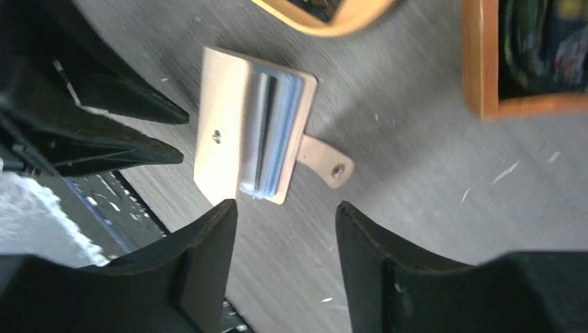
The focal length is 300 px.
Tell me the sideways distance I'd have to cover to line up with the oval orange dish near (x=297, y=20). I need it in metres.
Right: 0.007 m.
How far must I push the gripper forward so the fingertips line up with the oval orange dish?
1) 0.298 m 2) 0.159 m 3) 0.045 m 4) 0.084 m
4
